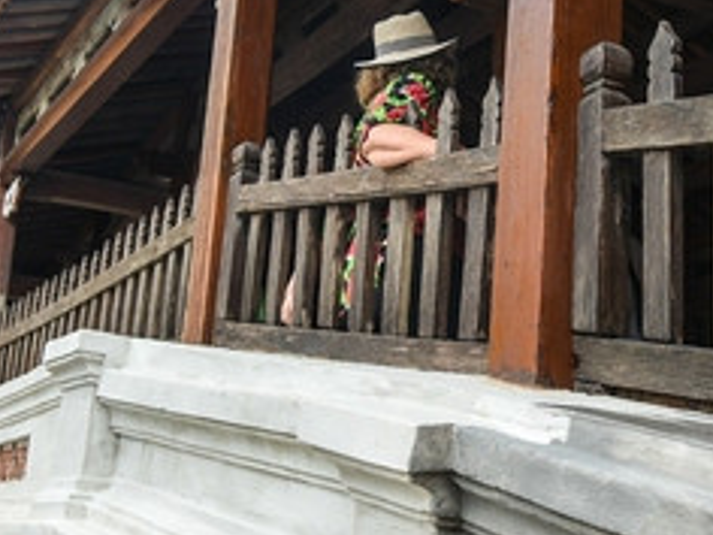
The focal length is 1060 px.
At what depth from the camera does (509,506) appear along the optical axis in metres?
1.90

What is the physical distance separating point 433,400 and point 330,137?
587cm

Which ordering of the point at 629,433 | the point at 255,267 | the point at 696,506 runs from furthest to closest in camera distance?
the point at 255,267 > the point at 629,433 > the point at 696,506

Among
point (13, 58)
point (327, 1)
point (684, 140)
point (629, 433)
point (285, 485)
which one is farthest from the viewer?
point (13, 58)

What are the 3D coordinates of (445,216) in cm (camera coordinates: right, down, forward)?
(27, -16, 319)

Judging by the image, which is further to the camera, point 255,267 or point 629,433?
point 255,267

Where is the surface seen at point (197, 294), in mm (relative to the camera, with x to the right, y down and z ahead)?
(-652, 113, 4598)

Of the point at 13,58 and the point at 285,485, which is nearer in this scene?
the point at 285,485

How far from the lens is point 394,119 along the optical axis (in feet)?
12.7

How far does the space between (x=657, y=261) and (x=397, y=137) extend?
1.12 meters

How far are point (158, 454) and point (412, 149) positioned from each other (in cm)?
131

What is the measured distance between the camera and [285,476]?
2.79 metres

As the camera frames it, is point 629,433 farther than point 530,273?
No

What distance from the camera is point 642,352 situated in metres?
2.44

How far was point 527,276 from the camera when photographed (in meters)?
2.71

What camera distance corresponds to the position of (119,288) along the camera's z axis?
19.8 feet

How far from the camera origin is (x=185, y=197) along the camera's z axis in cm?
508

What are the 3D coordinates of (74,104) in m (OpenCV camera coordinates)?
(-1.90, -1.12, 7.56)

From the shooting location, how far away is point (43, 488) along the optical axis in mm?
4255

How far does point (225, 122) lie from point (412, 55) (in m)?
1.09

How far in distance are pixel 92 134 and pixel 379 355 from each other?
7510 millimetres

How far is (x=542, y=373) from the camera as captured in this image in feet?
8.56

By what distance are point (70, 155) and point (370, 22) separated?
516 centimetres
